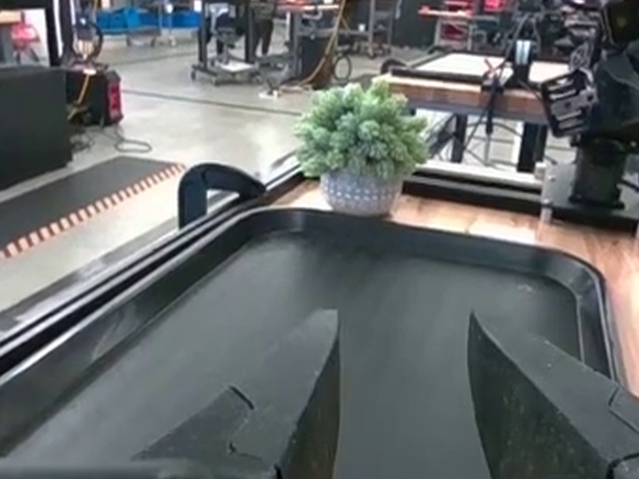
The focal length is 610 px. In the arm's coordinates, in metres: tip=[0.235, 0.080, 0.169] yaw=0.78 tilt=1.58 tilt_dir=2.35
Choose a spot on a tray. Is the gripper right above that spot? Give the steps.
Tray: pixel (391, 313)
Spot straight below the gripper: below the image
Error right in the image ≈ 0.024 m
Error up in the image ≈ 0.357 m
Image right, in the arm's axes = (cos(yaw), sin(yaw)) = (cos(0.78), sin(0.78)) = (0.711, 0.703)
Image up, in the arm's axes = (-sin(yaw), cos(yaw)) = (-0.703, 0.711)
Move = error right × image right + error up × image up = 0.024 × (0.711, 0.703) + 0.357 × (-0.703, 0.711) = (-0.234, 0.271) m
Goal = tip + move = (0.235, 0.080) + (-0.234, 0.271) = (0.001, 0.351) m
Distance to move = √((-0.234)² + 0.271²) = 0.358 m
Lined up (within 0.02 m)? 0.358 ≥ 0.02, so no
